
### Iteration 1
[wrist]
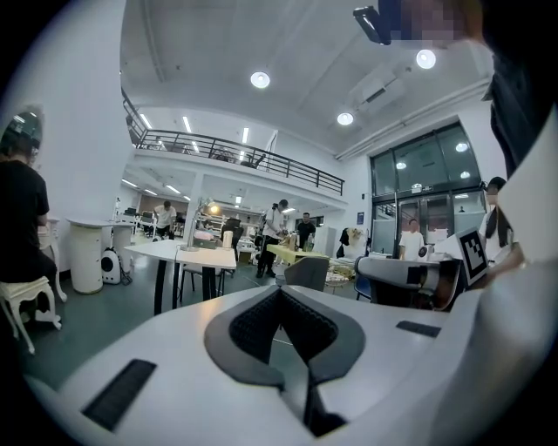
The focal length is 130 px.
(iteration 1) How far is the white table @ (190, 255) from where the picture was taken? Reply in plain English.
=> Maybe 0.75 m.

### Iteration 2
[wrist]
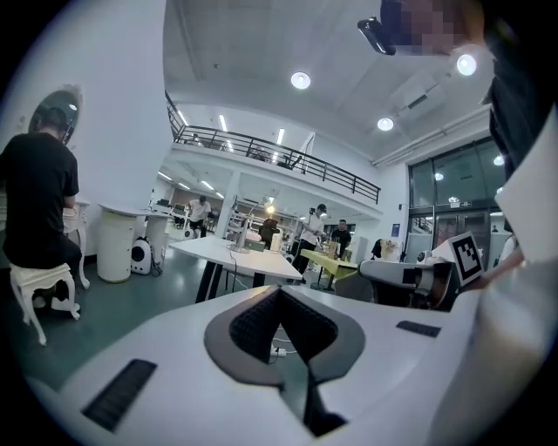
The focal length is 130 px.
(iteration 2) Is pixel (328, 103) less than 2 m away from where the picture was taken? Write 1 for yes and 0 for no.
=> 0
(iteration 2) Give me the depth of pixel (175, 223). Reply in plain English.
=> It's about 5.80 m away.
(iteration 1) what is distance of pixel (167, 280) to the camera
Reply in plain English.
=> 1.61 m from the camera.
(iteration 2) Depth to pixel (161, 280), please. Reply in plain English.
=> 1.21 m.
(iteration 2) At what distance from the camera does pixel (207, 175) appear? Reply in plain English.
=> 4.78 m, roughly.
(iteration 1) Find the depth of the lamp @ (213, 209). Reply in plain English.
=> 0.99 m from the camera.
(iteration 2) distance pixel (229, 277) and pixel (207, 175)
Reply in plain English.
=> Close to 4.45 m.
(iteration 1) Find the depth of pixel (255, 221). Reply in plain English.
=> It's about 4.18 m away.
